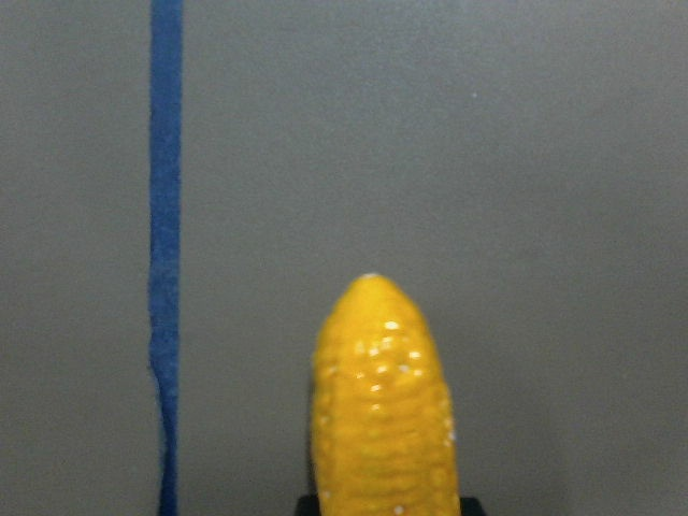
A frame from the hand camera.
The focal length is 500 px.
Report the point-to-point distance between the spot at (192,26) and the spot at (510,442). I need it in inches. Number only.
6.6

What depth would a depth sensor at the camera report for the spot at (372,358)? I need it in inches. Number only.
4.9

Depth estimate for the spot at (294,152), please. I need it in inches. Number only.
6.2

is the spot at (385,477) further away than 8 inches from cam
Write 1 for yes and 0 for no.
0

